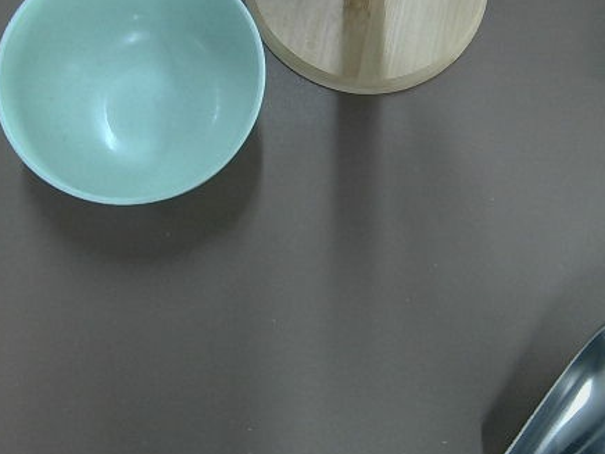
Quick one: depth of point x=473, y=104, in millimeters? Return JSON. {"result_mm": 377}
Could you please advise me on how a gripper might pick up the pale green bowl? Pinch its rim gently from above and keep it level while lifting.
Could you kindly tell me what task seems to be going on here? No task is clearly under way, as the items are just resting on a dark surface, though it may be a kitchenware handling setup.
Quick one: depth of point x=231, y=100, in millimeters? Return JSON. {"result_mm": 343}
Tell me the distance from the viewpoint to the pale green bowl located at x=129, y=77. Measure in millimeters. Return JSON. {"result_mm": 365}
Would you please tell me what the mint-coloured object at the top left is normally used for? It is normally used for holding, mixing or serving food.
